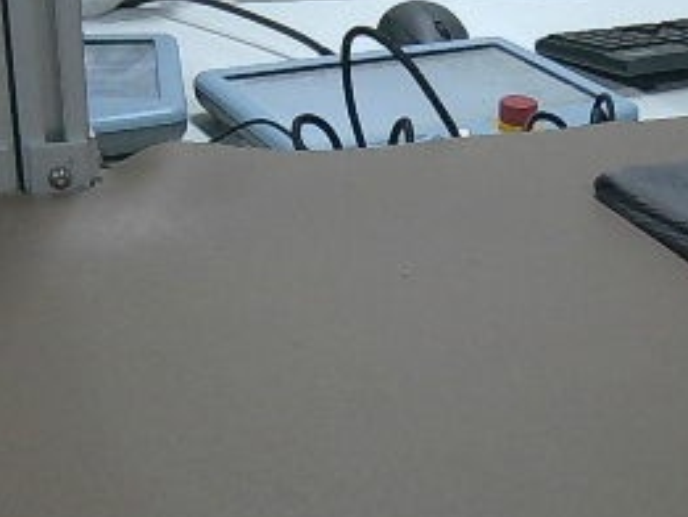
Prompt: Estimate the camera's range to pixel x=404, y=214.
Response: 56.8 cm

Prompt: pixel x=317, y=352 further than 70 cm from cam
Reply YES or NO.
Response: NO

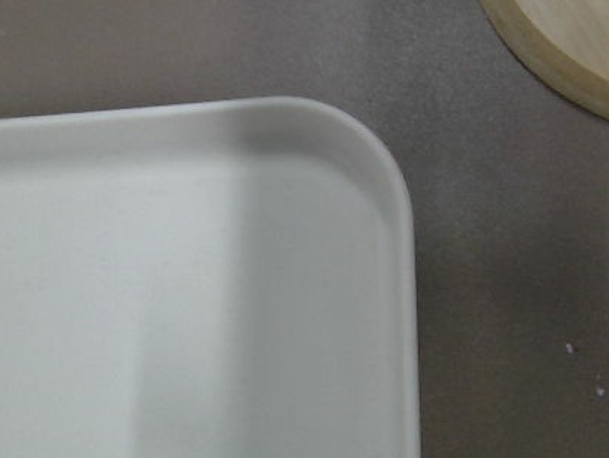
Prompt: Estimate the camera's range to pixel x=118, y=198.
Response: 21.5 cm

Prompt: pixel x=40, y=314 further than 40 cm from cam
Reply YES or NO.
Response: NO

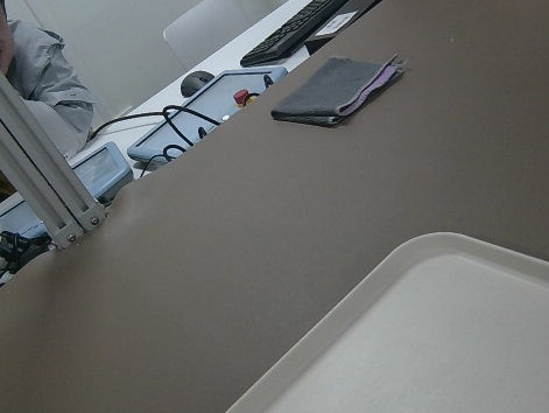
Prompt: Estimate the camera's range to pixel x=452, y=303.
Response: 33.9 cm

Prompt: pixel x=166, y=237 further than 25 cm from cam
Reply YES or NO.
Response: YES

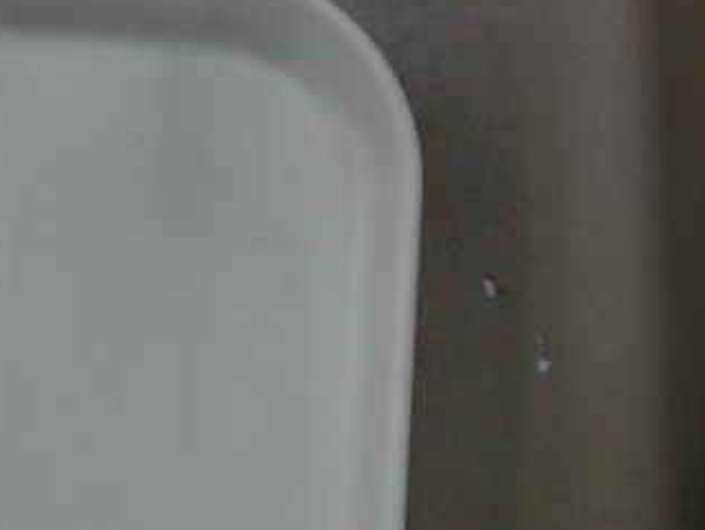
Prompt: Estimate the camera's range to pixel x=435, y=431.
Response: 16.5 cm

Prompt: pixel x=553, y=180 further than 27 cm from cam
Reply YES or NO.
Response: NO

